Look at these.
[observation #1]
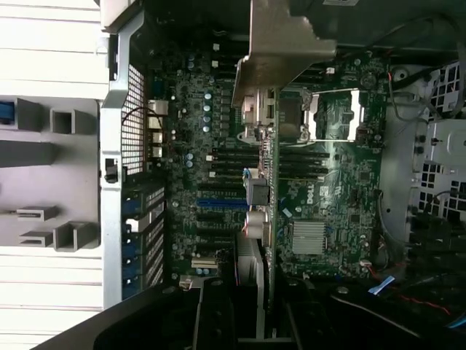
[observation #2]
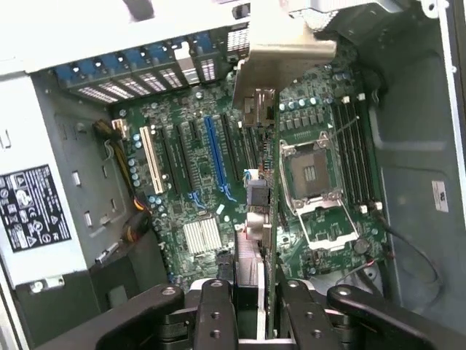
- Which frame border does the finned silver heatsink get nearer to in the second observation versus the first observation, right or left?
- Left
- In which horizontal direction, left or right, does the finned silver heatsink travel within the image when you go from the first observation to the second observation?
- Left
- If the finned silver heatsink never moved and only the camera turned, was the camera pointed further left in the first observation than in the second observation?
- Yes
